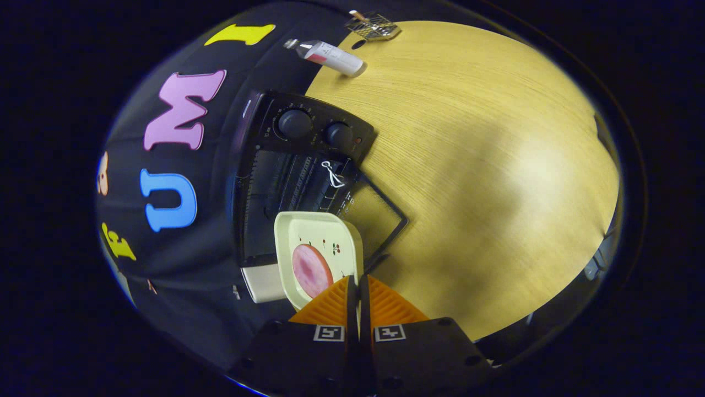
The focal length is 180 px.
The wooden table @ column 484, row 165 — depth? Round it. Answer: 17 cm from the camera.
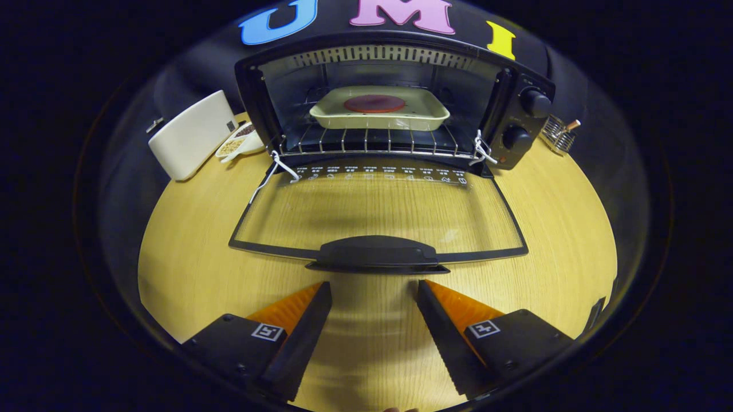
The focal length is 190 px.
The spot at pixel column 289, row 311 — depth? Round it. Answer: 10 cm from the camera.
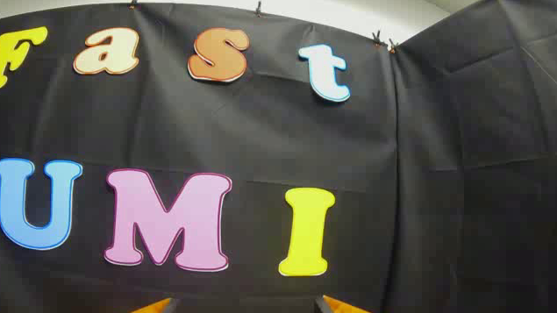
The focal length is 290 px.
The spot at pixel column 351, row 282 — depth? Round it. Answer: 83 cm from the camera.
